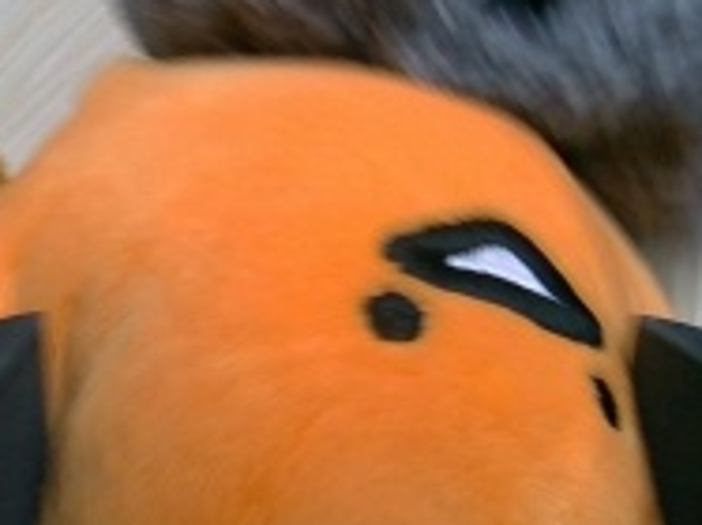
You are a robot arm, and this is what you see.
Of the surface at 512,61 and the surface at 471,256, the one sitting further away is the surface at 512,61.
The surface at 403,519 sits seven centimetres from the camera.
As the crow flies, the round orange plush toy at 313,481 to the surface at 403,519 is one centimetre.
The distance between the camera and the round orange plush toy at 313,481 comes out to seven centimetres.
